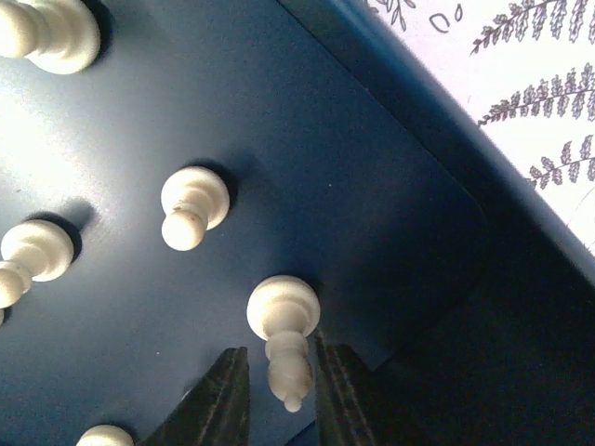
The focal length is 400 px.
(1) What's the camera's distance to the surface at x=131, y=120?
Solution: 89 mm
(2) How far off is the surface at x=335, y=98 from whoever took this picture?
Solution: 92 mm
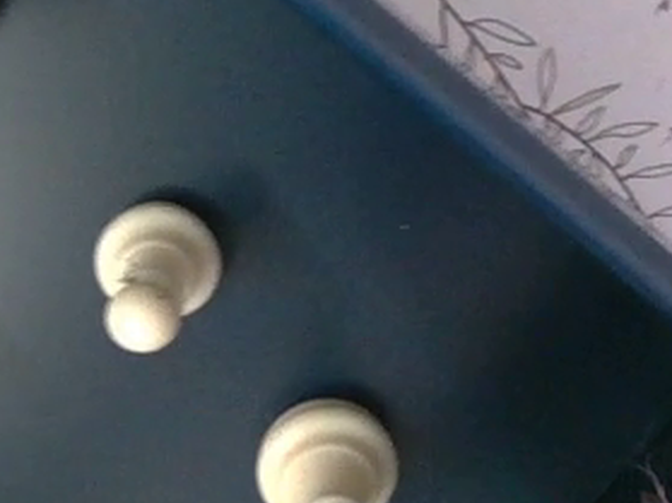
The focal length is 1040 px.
(3) What's the camera's distance to the surface at x=432, y=434?
Solution: 153 mm
(4) How far off is the surface at x=581, y=70 from whoever took this picture?
Solution: 137 mm
